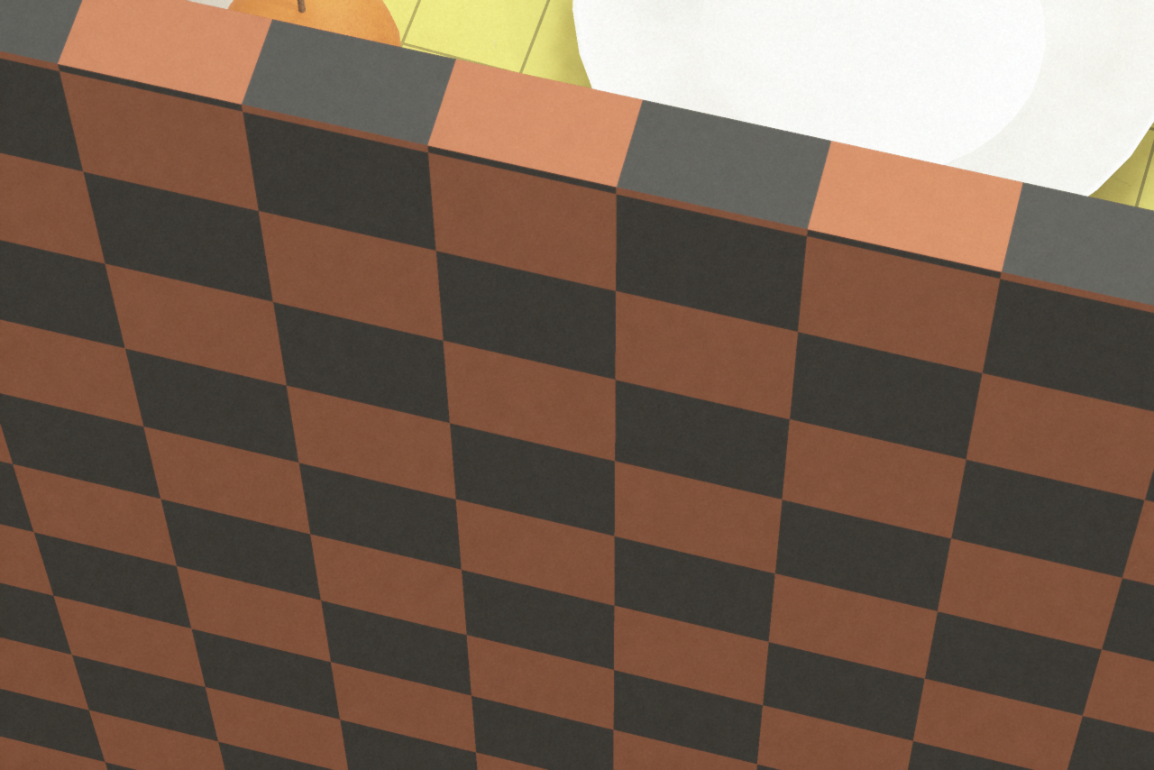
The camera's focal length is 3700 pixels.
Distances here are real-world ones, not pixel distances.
Between point (x=825, y=117) and point (x=1122, y=258), the distance is 0.6 m.
Looking at point (x=964, y=143) and point (x=1122, y=258), the one further back is point (x=964, y=143).
The photo places point (x=279, y=154) at a depth of 0.7 m.
The distance between the lens and point (x=825, y=117) is 1.3 m.
Straight-line distance, point (x=920, y=73) to point (x=279, y=154): 0.7 m.
